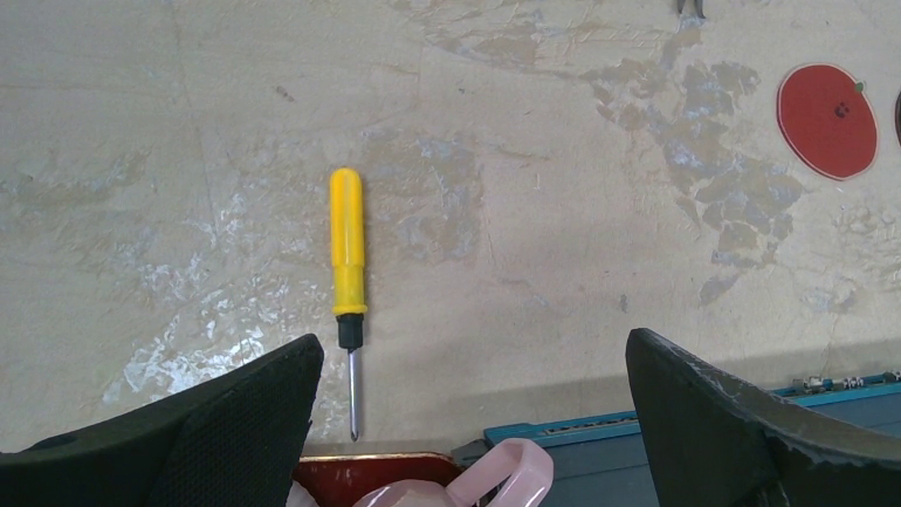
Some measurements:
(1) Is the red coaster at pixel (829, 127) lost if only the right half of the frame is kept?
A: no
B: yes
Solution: A
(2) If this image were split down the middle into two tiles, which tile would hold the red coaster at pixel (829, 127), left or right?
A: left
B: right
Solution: B
